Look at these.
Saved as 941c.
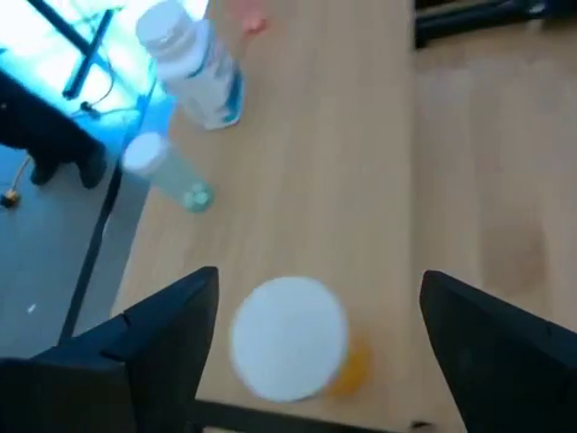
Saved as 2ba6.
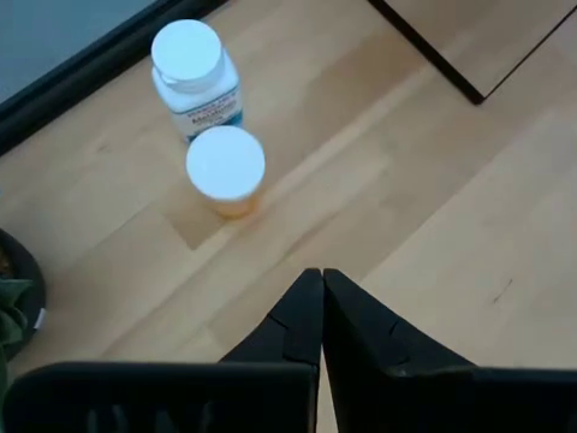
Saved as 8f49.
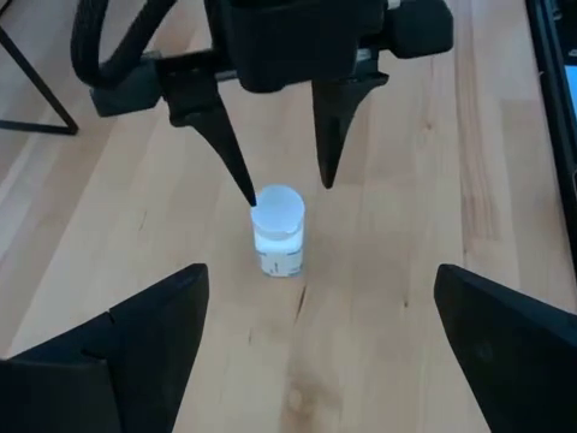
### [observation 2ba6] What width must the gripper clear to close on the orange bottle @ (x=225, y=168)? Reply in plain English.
Just about 0.045 meters.

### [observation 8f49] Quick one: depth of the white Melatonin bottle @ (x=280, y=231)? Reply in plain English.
The camera is 0.278 meters from the white Melatonin bottle @ (x=280, y=231).

